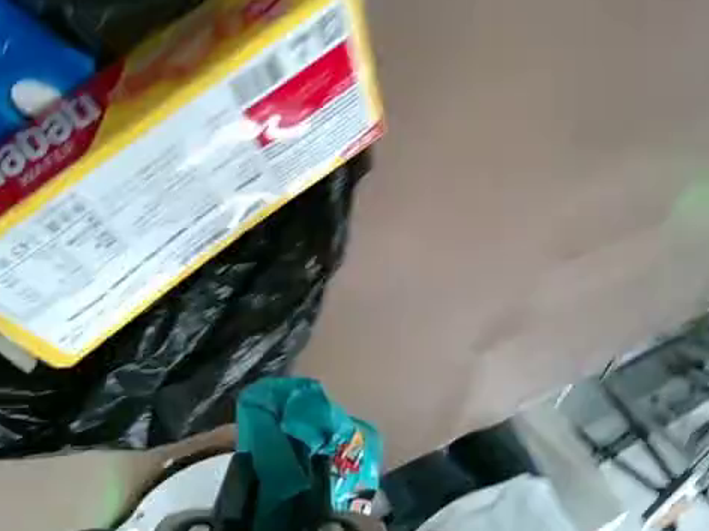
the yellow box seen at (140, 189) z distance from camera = 23.1 centimeters
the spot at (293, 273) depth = 35.7 centimeters
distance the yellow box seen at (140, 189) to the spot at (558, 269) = 55.1 centimeters
